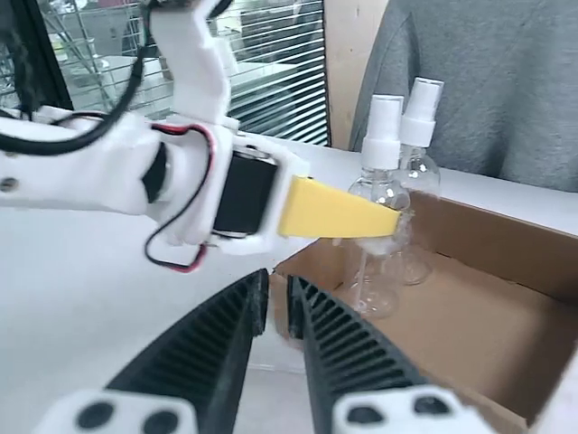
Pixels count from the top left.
the surface at 99,356 or the surface at 209,136 in front: the surface at 209,136
the surface at 132,240 or the surface at 550,278 in front: the surface at 550,278
the surface at 554,223 or the surface at 501,221 in front: the surface at 501,221
the surface at 249,270 distance to camera: 369 millimetres
the surface at 501,221 to the surface at 132,240 straight line: 346 millimetres
the surface at 554,223 → the surface at 209,136 length: 387 millimetres
point-to-point distance the surface at 550,278–the surface at 99,356: 337 millimetres
